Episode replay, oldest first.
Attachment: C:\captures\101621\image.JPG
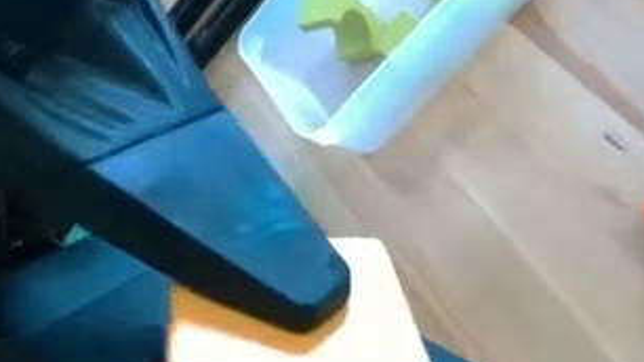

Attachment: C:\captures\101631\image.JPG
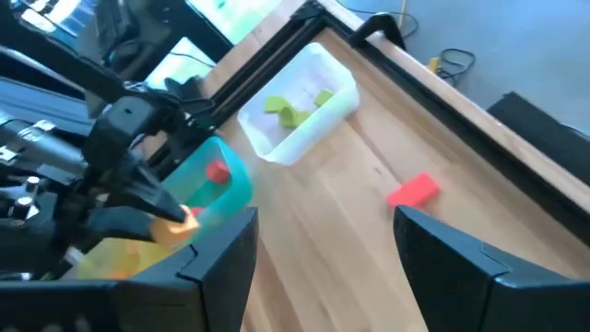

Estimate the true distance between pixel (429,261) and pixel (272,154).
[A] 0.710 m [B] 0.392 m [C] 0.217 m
B

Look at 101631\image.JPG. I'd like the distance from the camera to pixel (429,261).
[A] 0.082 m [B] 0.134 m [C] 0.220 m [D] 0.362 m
A

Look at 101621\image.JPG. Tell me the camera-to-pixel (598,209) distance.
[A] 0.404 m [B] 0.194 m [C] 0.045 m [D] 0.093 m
A

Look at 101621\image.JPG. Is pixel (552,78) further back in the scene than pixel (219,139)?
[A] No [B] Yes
B

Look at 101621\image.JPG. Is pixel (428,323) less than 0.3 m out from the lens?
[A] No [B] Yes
A

